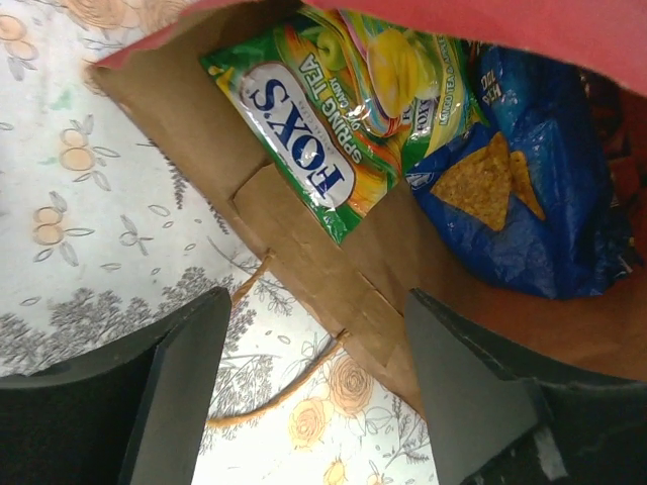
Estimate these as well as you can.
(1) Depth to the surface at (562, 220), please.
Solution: 24.4 cm
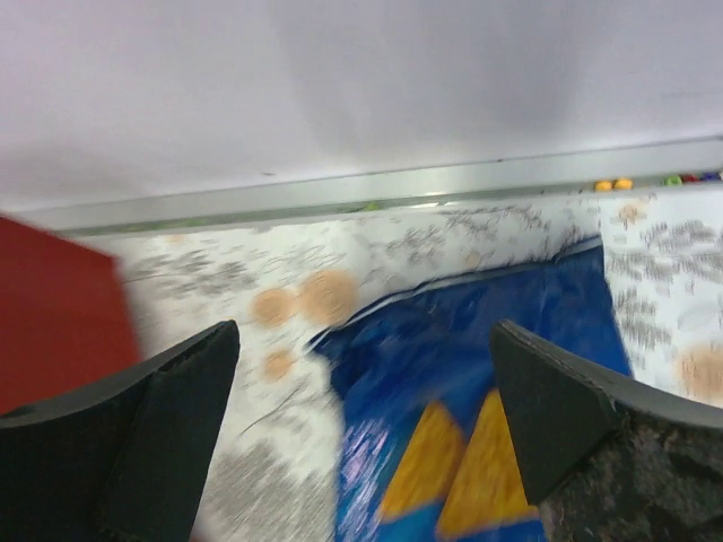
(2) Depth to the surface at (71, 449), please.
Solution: 6.6 cm
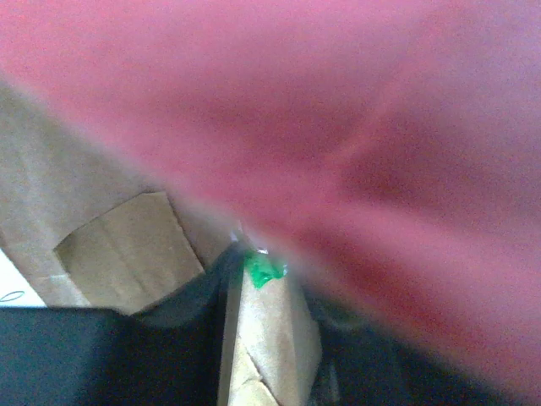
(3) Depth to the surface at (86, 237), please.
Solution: 10.8 cm
